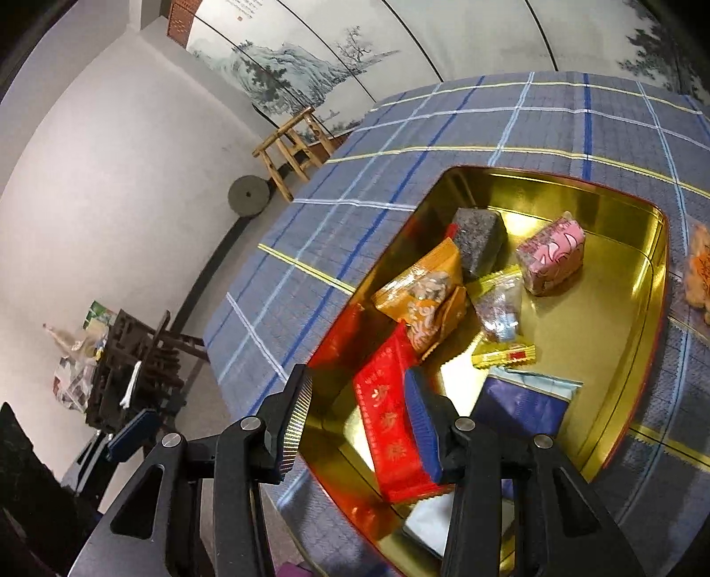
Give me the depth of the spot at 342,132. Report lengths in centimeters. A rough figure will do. Depth: 156 centimeters.
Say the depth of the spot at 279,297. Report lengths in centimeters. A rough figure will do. Approximately 34 centimeters.
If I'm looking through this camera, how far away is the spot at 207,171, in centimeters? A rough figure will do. Roughly 239 centimeters.
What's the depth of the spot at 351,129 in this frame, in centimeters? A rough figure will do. Roughly 150 centimeters.
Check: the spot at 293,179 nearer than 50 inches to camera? nope
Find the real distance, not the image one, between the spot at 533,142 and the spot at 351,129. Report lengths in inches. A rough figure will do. Somewhere around 63 inches.
